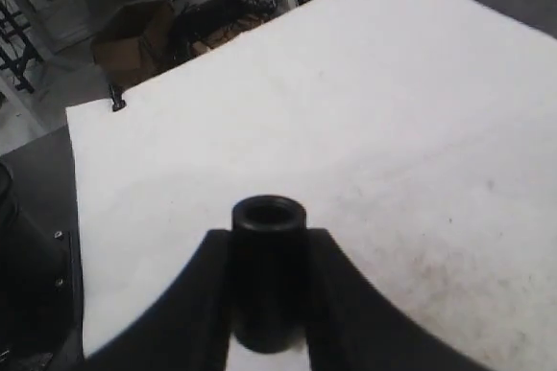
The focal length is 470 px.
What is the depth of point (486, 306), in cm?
37.0
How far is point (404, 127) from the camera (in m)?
0.530
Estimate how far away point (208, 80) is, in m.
0.731
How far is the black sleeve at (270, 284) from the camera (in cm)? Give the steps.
Physical size ≈ 3.7 cm
Edges: (270, 195), (270, 353)
Size in the image = 353 - 195 = 158 px
Depth = focal length * physical size / size in the image = 470 * 3.7 / 158 = 11.0 cm
